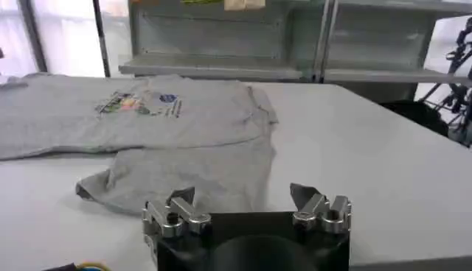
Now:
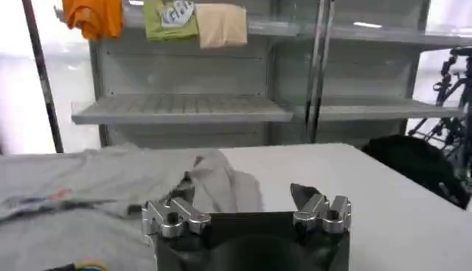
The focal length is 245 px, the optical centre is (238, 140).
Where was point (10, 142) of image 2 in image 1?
hidden
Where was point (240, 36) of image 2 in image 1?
[259, 0]
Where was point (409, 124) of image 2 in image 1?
[418, 92]
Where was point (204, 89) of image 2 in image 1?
[226, 51]
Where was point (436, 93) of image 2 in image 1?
[449, 62]
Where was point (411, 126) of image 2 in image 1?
[421, 94]
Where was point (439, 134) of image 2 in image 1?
[450, 104]
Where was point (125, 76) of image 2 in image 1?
[158, 36]
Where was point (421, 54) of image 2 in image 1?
[437, 21]
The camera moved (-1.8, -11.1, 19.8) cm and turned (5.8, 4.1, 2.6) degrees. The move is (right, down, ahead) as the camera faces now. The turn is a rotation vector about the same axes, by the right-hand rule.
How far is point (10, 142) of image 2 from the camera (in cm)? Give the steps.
Match in image 1: hidden, so can't triangulate
Estimated depth ≈ 149.3 cm
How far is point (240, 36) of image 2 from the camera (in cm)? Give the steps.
Match in image 1: (259, 0)
Lens distortion: small
Corrected for the turn = (259, 0) rotated by (-5.8, -4.1, -2.6) degrees = (235, 31)
Shift in x = 235 - 240 = -5 px, too small to triangulate
Estimated depth ≈ 95.5 cm
